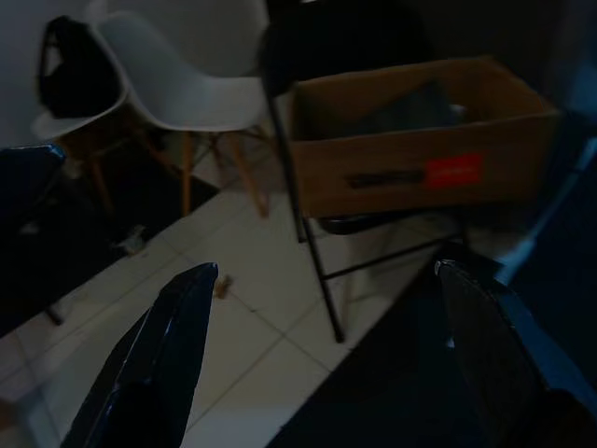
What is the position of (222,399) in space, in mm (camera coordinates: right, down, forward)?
(-179, 430, 891)

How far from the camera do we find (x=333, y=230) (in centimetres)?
74.2

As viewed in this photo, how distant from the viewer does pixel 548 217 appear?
1104 mm

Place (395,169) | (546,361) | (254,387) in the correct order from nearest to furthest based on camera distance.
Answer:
(546,361), (395,169), (254,387)

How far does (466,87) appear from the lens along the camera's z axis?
0.84 meters

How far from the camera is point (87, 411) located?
0.07 m

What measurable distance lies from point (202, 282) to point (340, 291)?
0.98 m

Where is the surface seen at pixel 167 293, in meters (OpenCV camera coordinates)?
(-0.031, 0.018, 0.089)

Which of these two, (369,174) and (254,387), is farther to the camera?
(254,387)

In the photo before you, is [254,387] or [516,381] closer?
[516,381]

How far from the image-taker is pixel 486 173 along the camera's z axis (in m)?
0.66

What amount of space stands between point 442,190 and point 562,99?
461mm

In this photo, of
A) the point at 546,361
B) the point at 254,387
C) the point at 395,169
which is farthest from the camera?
the point at 254,387

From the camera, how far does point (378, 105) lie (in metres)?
0.86

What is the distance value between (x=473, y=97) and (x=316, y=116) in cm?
35.6

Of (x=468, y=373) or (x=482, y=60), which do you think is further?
(x=482, y=60)

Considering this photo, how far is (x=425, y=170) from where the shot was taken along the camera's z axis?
2.132 ft

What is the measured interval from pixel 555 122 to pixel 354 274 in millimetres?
630

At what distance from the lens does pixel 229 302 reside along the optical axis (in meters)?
1.11

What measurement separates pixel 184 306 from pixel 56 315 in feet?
4.48

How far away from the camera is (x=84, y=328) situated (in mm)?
1148

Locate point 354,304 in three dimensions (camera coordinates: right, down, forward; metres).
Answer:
(0.148, 0.230, 1.006)

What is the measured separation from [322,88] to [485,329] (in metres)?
0.83
